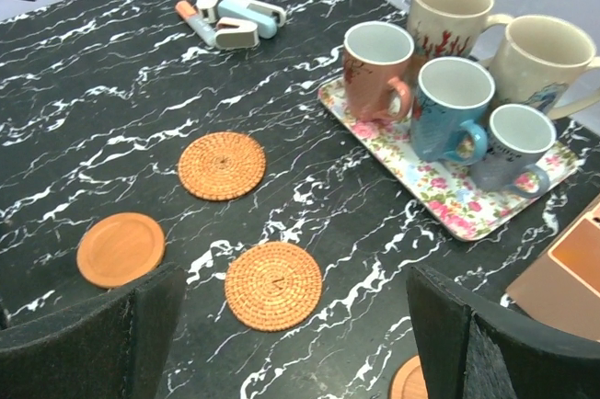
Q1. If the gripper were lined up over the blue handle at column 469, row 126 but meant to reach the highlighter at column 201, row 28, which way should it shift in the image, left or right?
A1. left

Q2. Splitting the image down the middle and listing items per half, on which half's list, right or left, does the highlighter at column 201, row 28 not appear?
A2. right

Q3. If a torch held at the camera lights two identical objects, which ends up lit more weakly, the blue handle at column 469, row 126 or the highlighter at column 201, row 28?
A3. the highlighter

